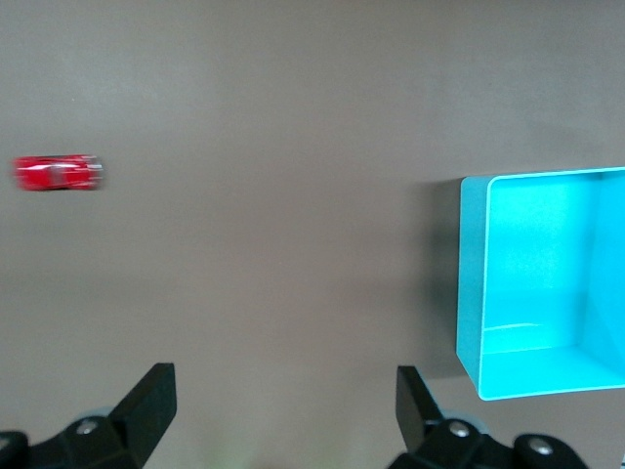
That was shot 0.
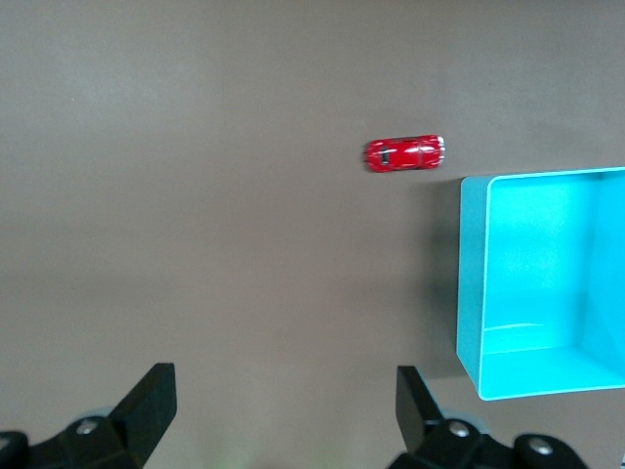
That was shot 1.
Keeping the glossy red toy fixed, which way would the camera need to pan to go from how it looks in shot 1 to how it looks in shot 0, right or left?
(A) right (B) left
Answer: (A)
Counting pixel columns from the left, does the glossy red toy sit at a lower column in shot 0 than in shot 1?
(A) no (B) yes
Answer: (B)
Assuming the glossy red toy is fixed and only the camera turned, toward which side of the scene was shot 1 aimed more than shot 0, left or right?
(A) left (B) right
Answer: (A)
